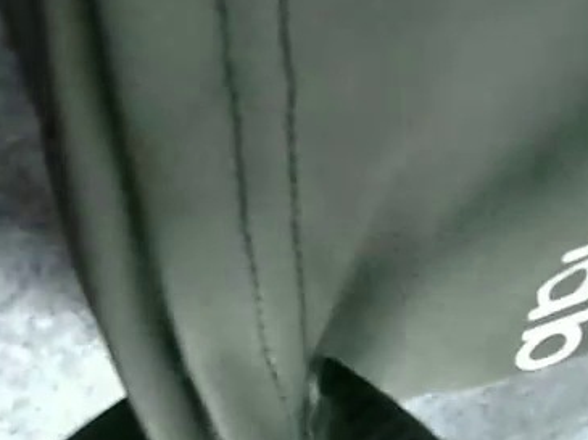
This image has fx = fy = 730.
The estimated depth of pixel (121, 179) from the camera is 8.7 centimeters.
The camera sees pixel (429, 20) at a depth of 9.2 centimeters.
The distance between the lens and pixel (564, 339) is 14.8 centimeters.
